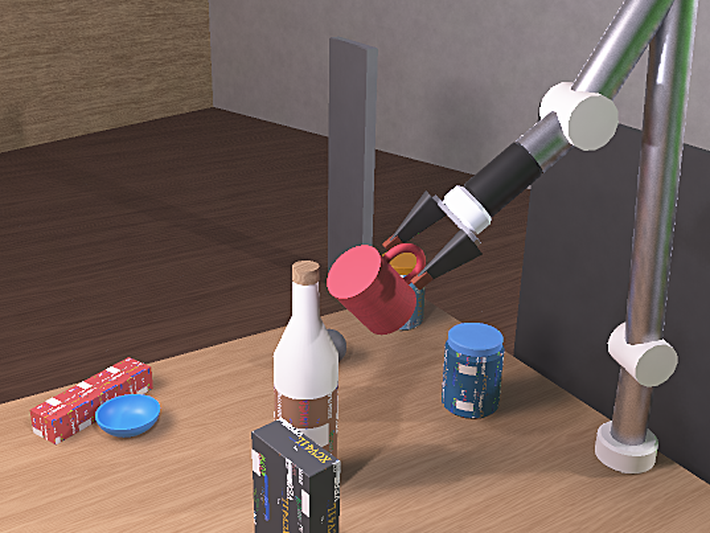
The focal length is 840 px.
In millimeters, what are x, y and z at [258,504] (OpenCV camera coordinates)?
(-102, 252, 912)

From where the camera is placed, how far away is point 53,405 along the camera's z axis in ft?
3.813

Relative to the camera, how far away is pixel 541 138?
2.906 feet

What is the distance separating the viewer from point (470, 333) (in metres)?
1.195

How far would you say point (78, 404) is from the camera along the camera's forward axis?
1166mm

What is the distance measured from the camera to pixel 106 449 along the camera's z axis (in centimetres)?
113.9

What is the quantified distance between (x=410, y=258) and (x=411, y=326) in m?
0.115

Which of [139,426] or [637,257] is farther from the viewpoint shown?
[139,426]

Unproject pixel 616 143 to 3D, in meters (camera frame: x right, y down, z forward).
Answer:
(0.460, -0.216, 1.457)

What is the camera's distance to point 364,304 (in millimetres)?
891

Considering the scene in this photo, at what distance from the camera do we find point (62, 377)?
8.148 ft

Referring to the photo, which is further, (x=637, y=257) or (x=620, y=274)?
(x=620, y=274)

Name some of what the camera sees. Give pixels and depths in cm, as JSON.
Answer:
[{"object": "mug", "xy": [376, 286], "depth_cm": 88.2}, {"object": "jar", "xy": [472, 370], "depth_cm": 116.9}, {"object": "box", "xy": [296, 513], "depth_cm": 85.4}]

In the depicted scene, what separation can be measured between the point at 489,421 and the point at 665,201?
1.382 feet

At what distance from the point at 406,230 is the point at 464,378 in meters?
0.319

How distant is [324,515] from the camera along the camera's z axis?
85.1cm

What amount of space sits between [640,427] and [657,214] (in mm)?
298
